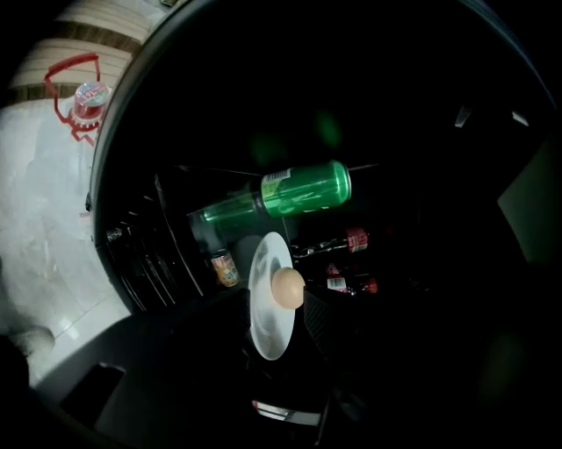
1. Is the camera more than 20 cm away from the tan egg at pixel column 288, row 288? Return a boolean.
False
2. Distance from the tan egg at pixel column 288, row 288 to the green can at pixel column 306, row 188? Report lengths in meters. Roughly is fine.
0.12 m
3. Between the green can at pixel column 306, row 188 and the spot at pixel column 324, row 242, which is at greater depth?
The spot at pixel column 324, row 242
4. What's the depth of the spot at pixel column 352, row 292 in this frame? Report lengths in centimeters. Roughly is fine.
20 cm
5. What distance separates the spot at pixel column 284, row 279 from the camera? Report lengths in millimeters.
144 mm
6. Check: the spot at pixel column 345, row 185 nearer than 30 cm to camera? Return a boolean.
True
